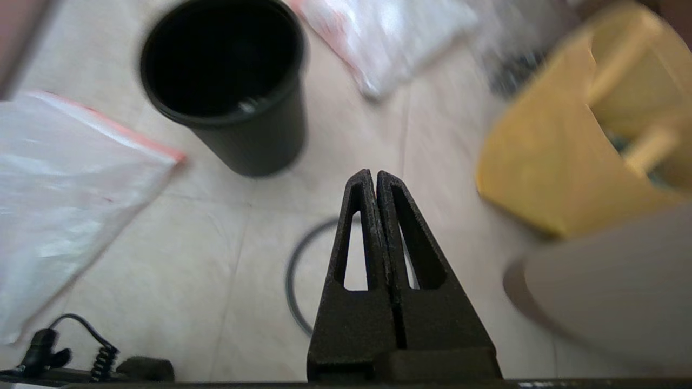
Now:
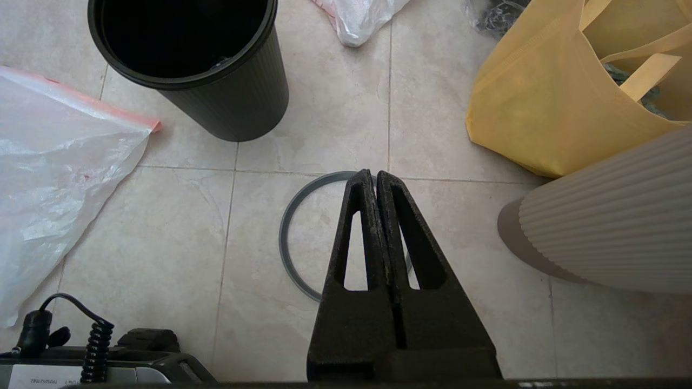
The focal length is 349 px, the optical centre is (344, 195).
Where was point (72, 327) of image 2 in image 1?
[73, 349]
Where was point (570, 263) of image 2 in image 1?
[576, 325]
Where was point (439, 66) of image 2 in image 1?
[452, 122]
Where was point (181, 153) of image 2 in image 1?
[200, 185]
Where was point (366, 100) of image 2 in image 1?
[381, 149]
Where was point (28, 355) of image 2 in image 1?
[29, 375]
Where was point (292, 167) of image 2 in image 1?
[305, 207]
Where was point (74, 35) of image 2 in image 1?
[117, 70]
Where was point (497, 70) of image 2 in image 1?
[507, 130]
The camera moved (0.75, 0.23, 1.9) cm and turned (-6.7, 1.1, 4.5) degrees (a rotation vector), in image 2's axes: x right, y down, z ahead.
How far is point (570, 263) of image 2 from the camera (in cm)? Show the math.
Same point in image 1: (576, 325)
Lens distortion: small
Without the rotation = (576, 325) rotated by (6.7, -1.1, -4.5) degrees = (567, 262)
Shift in x = 567 - 570 = -3 px, too small to triangulate
Depth: about 51.4 cm
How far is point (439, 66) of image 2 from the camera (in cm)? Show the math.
Same point in image 1: (452, 122)
Lens distortion: small
Without the rotation = (452, 122) rotated by (6.7, -1.1, -4.5) degrees = (440, 70)
Shift in y = 70 - 66 = 4 px, too small to triangulate
Depth: about 72.7 cm
